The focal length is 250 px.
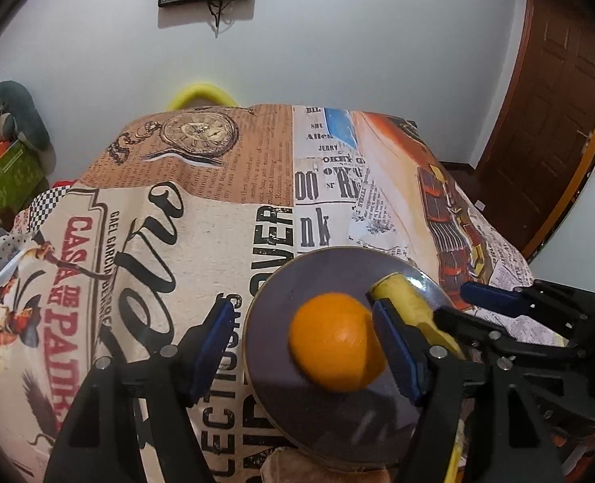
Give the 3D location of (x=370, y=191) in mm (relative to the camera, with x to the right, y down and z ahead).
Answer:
(98, -67, 316)

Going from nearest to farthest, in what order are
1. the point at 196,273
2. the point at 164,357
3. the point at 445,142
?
the point at 164,357 → the point at 196,273 → the point at 445,142

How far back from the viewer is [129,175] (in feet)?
0.864

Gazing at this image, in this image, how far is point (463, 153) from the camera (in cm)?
166.1

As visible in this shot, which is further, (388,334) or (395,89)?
(395,89)

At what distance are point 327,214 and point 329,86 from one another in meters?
1.079

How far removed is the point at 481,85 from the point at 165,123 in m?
2.041

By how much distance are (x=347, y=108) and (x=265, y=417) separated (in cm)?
136.9

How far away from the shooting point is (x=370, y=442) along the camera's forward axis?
11.7cm

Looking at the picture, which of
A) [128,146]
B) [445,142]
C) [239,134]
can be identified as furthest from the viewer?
[445,142]

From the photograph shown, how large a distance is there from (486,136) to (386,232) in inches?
82.14

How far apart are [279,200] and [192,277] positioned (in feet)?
0.469

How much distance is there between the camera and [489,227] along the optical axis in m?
0.320

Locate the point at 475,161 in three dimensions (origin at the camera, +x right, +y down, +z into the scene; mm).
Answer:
(1564, -704, 1672)

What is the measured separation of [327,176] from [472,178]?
2.099 m

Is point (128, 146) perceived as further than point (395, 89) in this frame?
No

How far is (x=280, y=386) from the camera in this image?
0.468 feet

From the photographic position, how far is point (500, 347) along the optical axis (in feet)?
0.273

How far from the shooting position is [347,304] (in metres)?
0.137

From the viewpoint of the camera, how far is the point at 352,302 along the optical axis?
140 mm

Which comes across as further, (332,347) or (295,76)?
(295,76)

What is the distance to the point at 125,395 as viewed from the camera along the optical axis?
2.11 inches

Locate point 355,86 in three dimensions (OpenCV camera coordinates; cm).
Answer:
(30.0, -81.2, 108.3)
